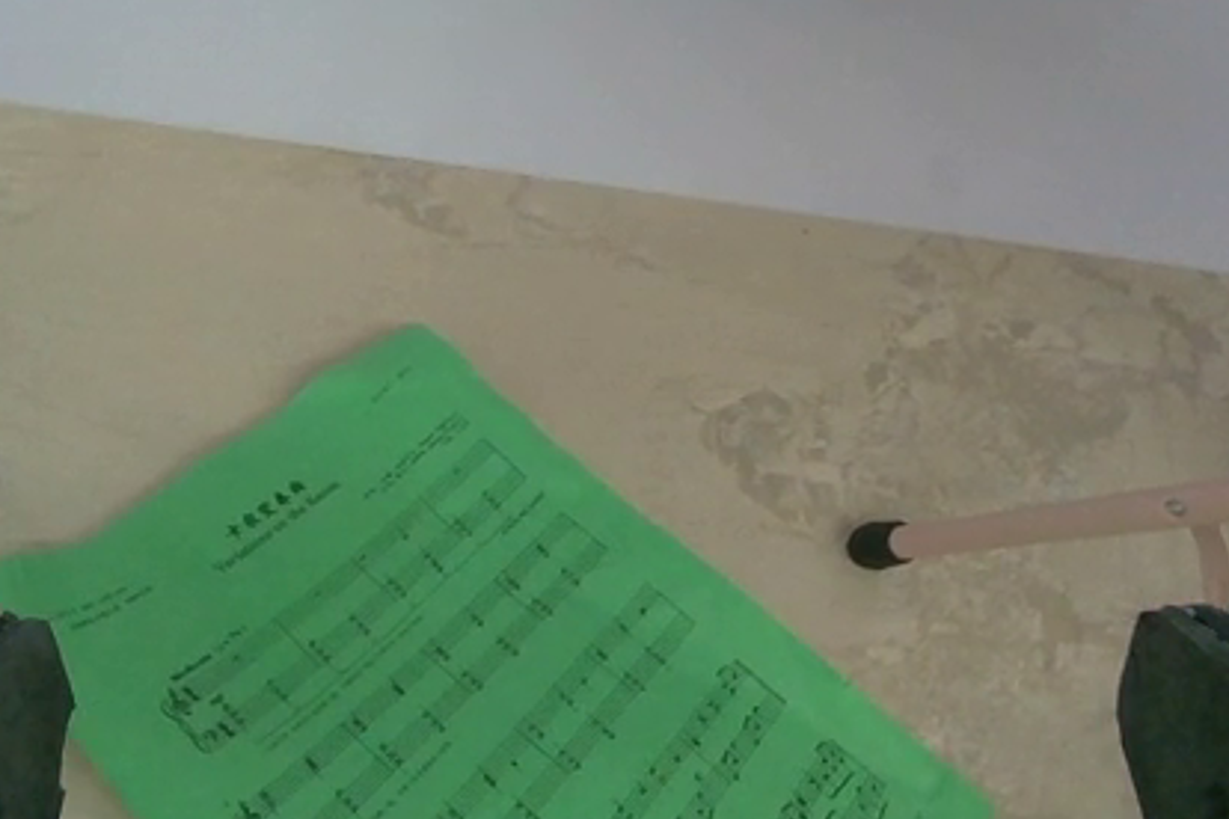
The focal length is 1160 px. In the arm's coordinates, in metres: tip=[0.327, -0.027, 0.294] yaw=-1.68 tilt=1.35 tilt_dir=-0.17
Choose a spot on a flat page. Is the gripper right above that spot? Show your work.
Flat page: pixel (488, 713)
Going straight down, the gripper lands: below the image
Error right in the image ≈ 0.032 m
Error up in the image ≈ 0.159 m
Image right, in the arm's axes = (cos(yaw), sin(yaw)) = (cos(-1.68), sin(-1.68)) = (-0.109, -0.994)
Image up, in the arm's axes = (-sin(yaw), cos(yaw)) = (0.994, -0.109)
Move = error right × image right + error up × image up = 0.032 × (-0.109, -0.994) + 0.159 × (0.994, -0.109) = (0.155, -0.049) m
New position = tip + move = (0.327, -0.027) + (0.155, -0.049) = (0.482, -0.076) m
Length of the move = √(0.155² + (-0.049)²) = 0.163 m
Lined up (within 0.02 m)? 0.163 ≥ 0.02, so no
